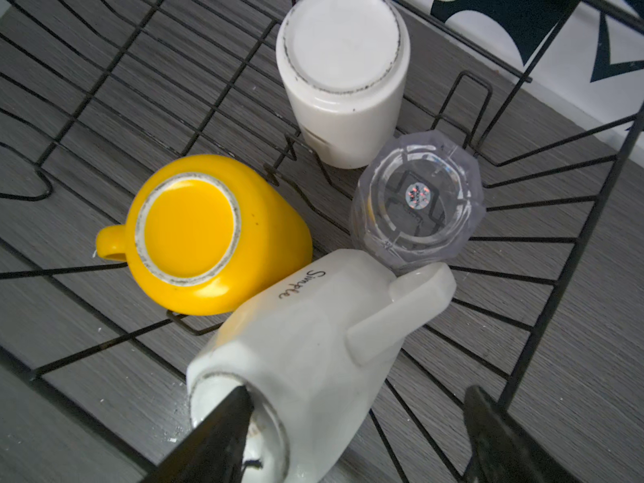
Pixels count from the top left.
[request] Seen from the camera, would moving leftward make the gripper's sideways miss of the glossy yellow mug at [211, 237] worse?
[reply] No.
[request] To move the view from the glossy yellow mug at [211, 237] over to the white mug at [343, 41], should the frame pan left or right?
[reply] Right.
